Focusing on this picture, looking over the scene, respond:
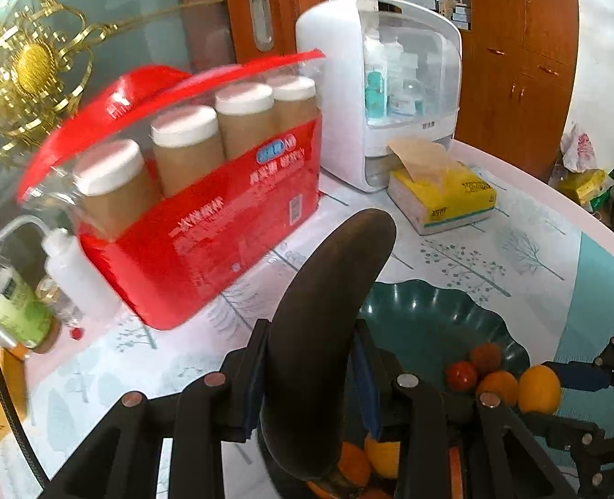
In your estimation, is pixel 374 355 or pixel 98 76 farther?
pixel 98 76

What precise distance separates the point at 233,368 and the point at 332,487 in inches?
2.78

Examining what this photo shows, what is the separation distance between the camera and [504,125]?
1.28 metres

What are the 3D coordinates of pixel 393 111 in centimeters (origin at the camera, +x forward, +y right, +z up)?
(35.9, 12.5, 20.2)

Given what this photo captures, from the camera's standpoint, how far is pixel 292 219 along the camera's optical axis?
343 mm

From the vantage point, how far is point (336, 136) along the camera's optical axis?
362 mm

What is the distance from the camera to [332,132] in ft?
1.20

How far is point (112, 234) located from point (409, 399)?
0.20 m

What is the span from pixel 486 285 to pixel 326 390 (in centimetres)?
26.8

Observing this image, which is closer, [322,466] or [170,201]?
[322,466]

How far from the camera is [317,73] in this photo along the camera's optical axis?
0.31m

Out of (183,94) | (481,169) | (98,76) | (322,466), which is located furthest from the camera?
(481,169)

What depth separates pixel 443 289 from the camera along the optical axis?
24.8cm

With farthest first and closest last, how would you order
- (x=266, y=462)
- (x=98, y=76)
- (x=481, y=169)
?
1. (x=481, y=169)
2. (x=98, y=76)
3. (x=266, y=462)

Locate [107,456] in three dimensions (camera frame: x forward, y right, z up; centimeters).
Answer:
(4.3, -5.2, -5.3)

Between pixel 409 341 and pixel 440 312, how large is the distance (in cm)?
4.3

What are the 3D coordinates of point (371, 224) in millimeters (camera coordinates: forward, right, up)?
(135, 32, 12)

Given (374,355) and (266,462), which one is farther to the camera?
(266,462)

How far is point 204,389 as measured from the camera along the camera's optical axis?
0.236ft

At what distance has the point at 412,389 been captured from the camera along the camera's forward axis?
2.80 inches

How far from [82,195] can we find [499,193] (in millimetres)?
551

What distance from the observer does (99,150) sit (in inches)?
5.72

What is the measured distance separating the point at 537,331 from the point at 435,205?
0.20 meters
